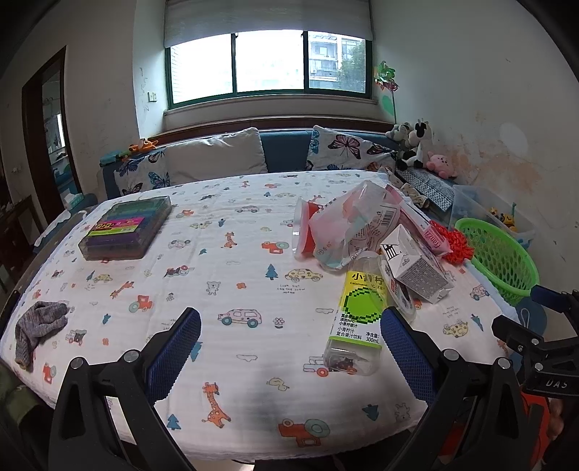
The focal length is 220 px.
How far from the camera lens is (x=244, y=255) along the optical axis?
1.176 feet

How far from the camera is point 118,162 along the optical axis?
114.2 cm

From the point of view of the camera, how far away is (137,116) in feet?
3.732

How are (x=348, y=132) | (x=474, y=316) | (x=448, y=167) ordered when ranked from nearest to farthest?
(x=474, y=316), (x=448, y=167), (x=348, y=132)

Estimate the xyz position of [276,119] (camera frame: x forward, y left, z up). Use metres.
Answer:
(1.495, 0.091, 0.961)

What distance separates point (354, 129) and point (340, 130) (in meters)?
0.142

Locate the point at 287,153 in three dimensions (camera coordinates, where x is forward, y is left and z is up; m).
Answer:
(1.312, 0.005, 0.581)

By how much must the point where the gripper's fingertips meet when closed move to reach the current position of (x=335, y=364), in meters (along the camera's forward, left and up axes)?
(0.064, -0.046, -0.081)

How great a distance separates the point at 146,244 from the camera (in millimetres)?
385

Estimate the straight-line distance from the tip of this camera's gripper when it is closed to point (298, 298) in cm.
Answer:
15.8

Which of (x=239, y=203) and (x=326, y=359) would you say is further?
(x=239, y=203)

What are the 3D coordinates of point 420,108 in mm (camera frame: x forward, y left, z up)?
(1193, -967, 1012)

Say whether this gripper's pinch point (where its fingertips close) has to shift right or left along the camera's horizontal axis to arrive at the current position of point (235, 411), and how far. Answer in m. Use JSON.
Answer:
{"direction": "left", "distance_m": 0.050}

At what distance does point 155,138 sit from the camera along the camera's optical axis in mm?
1393

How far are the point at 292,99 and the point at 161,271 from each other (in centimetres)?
197.5

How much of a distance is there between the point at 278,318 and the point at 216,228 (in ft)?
0.814

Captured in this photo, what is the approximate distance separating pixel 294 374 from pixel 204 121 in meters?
2.121

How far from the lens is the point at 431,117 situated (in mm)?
1119

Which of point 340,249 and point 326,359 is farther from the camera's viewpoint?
point 340,249

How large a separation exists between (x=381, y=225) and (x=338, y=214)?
2.49 inches

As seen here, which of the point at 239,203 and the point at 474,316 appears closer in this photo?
the point at 474,316

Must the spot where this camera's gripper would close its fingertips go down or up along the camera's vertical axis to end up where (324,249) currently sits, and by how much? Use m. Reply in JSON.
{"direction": "up", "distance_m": 0.031}

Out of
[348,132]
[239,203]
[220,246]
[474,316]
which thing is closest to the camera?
[474,316]

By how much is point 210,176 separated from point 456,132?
153.4 centimetres

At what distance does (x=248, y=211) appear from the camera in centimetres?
48.0

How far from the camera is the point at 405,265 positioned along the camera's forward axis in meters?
0.220

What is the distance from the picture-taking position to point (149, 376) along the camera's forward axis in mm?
57
